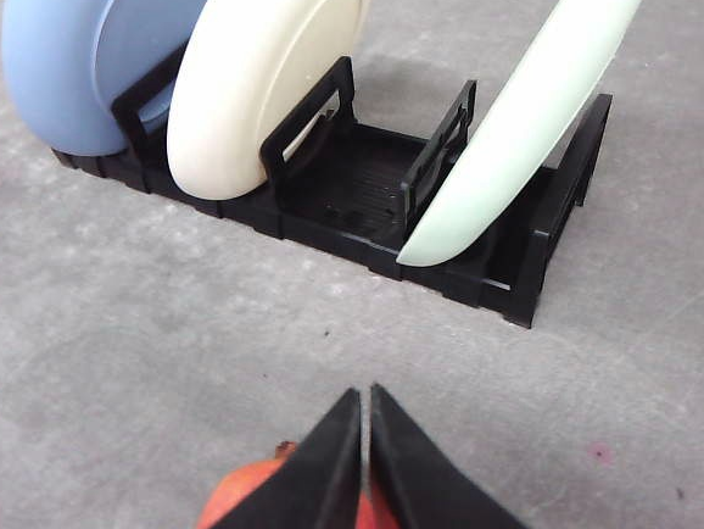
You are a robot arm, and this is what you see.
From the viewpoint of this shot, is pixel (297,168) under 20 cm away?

no

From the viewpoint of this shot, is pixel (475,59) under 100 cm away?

yes

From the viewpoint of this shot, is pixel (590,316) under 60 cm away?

yes

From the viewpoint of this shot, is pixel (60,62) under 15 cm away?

no

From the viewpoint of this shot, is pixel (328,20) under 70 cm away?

yes

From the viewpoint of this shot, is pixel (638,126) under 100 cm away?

yes

